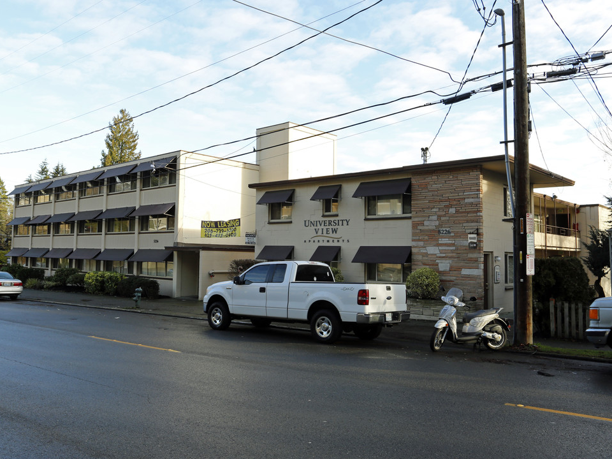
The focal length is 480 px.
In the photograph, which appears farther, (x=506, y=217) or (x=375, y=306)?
(x=506, y=217)

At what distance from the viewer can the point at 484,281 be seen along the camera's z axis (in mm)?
17226

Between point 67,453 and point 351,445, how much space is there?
2.72m

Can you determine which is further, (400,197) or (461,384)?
(400,197)

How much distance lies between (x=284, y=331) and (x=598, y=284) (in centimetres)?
1533

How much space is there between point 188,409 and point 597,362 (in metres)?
8.33

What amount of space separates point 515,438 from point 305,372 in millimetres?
3917

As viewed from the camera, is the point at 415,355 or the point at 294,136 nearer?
the point at 415,355

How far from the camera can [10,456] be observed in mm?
4432

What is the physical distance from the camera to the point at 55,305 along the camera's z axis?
884 inches

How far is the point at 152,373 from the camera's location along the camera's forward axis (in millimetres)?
7985

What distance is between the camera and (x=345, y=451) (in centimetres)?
471

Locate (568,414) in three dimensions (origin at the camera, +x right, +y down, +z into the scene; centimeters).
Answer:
(328, 231, 614)

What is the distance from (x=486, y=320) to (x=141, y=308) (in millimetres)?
15300

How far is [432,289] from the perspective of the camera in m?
16.5

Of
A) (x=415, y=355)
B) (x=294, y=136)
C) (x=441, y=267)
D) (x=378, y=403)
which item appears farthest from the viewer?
(x=294, y=136)

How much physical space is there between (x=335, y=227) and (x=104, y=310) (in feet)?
34.7

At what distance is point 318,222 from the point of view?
67.3ft

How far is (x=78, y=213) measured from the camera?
36263 mm

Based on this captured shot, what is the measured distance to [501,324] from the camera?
11336 millimetres

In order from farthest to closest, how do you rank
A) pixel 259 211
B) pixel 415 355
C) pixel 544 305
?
pixel 259 211 → pixel 544 305 → pixel 415 355

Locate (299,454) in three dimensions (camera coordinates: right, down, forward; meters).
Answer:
(-0.06, 2.14, 4.59)

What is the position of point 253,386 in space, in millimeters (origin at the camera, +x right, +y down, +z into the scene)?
(-795, 2371, 7287)
